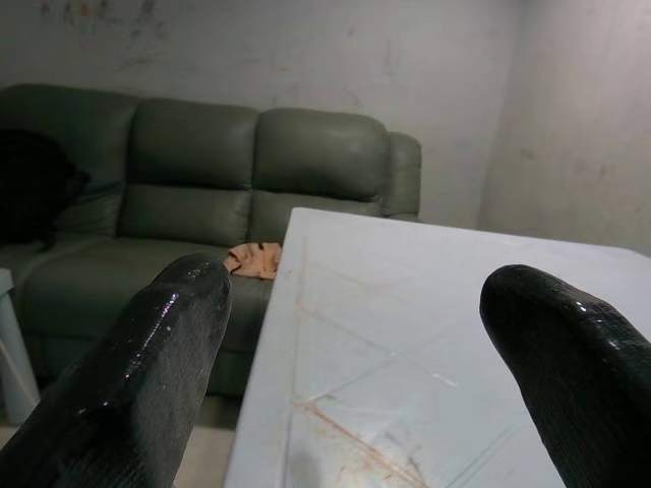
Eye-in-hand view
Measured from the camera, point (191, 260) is 9.3 cm away.
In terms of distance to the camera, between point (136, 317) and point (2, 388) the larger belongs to point (2, 388).
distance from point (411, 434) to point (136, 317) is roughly 27.6 cm
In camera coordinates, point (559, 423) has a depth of 7.5 cm.
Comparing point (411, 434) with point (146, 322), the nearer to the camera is point (146, 322).
